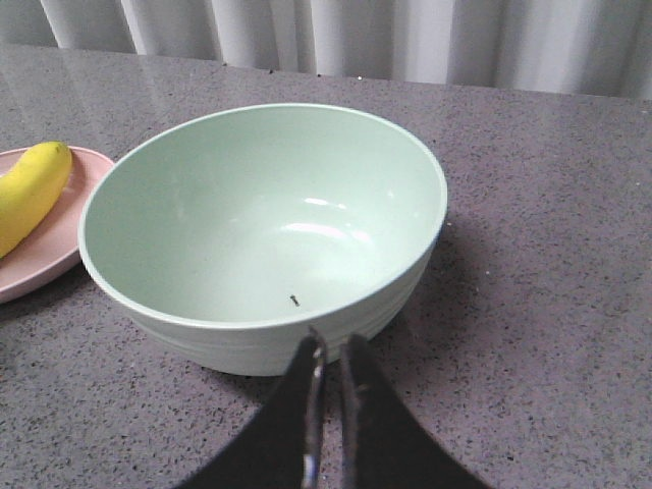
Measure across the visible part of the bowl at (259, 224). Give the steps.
Actual span: about 17.4 cm
Opposite edges: (97, 283), (446, 191)
Apparent span = sqrt((446 - 97)^2 + (283 - 191)^2) = 361 px
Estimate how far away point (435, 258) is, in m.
0.36
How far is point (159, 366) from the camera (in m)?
0.30
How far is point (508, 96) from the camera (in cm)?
54.6
